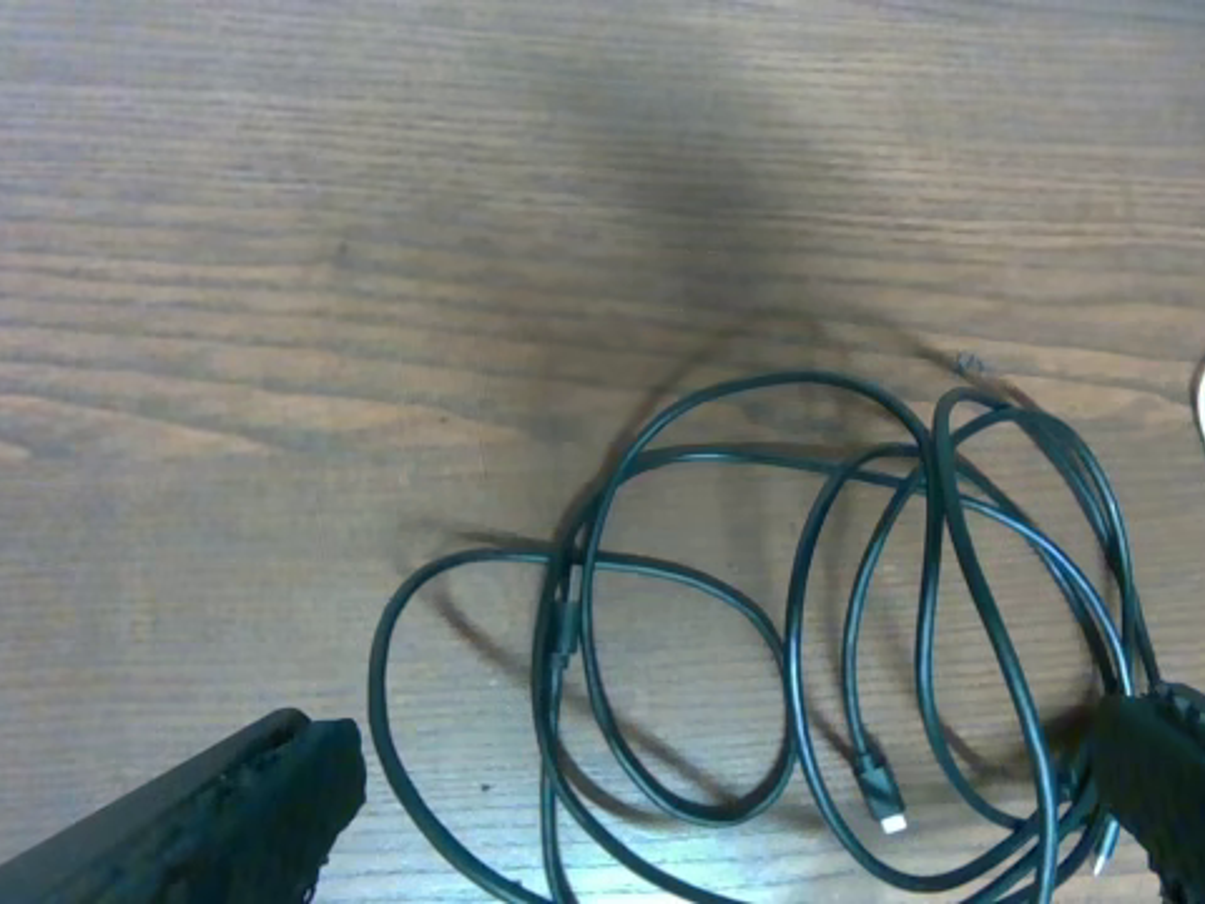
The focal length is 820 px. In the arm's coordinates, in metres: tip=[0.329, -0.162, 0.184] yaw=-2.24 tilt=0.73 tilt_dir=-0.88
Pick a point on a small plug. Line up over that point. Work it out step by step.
Small plug: pixel (877, 779)
Going straight down, the gripper lands at: (618, 692)
Error right in the picture ≈ 0.089 m
Error up in the picture ≈ -0.028 m
Picture right, in the arm's axes = (cos(yaw), sin(yaw)) = (cos(-2.24), sin(-2.24)) = (-0.620, -0.784)
Picture up, in the arm's axes = (-sin(yaw), cos(yaw)) = (0.784, -0.620)
Move = error right × picture right + error up × picture up = 0.089 × (-0.620, -0.784) + (-0.028) × (0.784, -0.620) = (-0.077, -0.052) m
Target = tip + move = (0.329, -0.162) + (-0.077, -0.052) = (0.252, -0.214) m
Distance to move = √((-0.077)² + (-0.052)²) = 0.093 m
Lined up before the move (within 0.02 m)? 0.093 ≥ 0.02, so no
